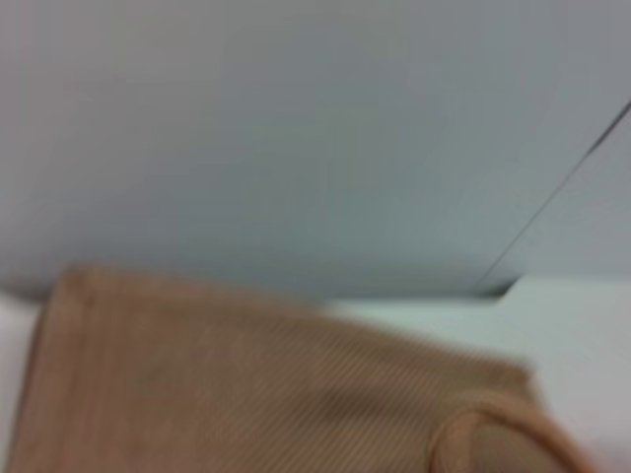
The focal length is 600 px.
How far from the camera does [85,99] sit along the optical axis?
34.1cm

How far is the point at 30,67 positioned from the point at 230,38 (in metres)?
0.11

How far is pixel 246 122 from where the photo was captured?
1.215 ft

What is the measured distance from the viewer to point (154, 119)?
0.36 m

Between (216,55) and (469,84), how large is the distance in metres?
0.16

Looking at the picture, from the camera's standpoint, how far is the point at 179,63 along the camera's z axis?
1.091 feet

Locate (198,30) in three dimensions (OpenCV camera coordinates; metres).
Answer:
(-0.058, -0.110, 0.319)

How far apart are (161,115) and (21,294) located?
8.05 inches

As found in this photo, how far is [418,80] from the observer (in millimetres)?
367

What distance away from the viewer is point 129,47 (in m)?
0.32

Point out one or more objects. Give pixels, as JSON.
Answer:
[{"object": "burlap", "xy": [246, 395]}]

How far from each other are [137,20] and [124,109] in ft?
0.19

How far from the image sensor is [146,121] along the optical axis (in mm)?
358

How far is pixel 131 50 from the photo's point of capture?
0.32 meters

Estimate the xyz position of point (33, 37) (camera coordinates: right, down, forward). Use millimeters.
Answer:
(-141, -103, 309)
